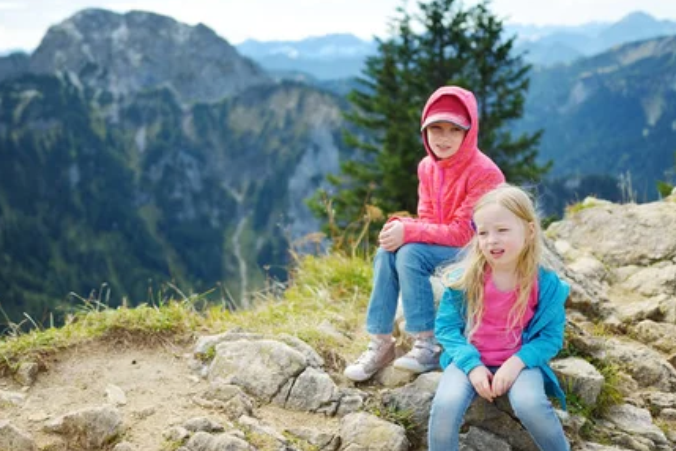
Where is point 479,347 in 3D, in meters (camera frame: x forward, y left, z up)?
(4.45, -1.07, -0.93)

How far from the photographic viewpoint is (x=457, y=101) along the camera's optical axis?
505 cm

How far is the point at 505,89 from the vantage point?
27.2 meters

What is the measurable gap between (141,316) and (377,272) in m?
2.64

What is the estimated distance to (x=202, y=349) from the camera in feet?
19.0

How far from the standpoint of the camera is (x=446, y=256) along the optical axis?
513 cm

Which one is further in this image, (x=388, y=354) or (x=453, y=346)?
(x=388, y=354)

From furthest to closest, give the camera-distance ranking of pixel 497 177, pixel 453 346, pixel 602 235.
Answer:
pixel 602 235
pixel 497 177
pixel 453 346

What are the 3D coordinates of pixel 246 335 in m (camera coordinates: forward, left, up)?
(5.90, 0.93, -1.12)

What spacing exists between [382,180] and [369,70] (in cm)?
549

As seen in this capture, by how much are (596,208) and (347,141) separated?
19.1m

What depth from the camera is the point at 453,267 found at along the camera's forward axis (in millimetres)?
4672

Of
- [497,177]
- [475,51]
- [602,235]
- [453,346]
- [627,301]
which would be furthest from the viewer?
[475,51]

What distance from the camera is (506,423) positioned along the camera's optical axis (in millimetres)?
4509

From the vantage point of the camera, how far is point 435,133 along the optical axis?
513cm

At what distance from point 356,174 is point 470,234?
2171cm

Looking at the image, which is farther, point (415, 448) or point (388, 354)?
point (388, 354)

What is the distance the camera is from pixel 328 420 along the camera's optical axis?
4.90 meters

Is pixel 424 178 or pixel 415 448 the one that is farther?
pixel 424 178

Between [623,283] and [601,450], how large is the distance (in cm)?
413

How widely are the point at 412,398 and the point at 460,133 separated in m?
2.27

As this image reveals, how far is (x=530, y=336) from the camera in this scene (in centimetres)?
437

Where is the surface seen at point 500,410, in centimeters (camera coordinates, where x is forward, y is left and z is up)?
(454, -126, -144)
